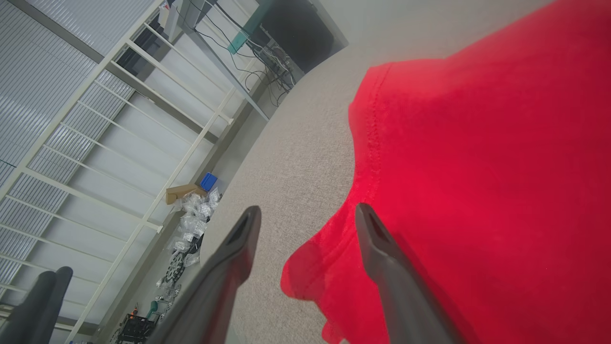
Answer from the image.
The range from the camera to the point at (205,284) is 0.07 m.
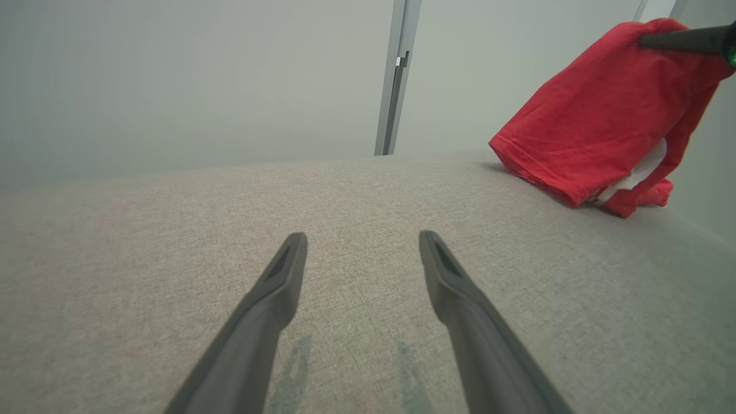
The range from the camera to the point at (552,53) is 0.85 m.
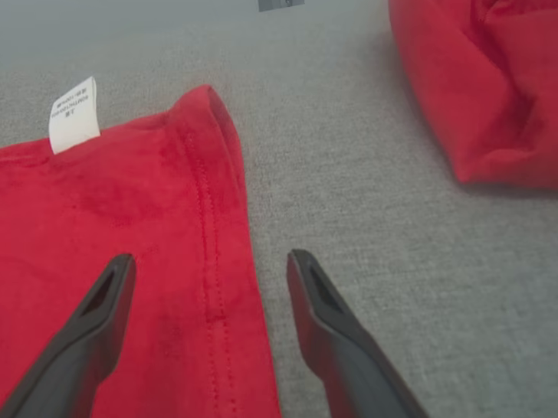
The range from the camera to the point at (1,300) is 0.12 m.
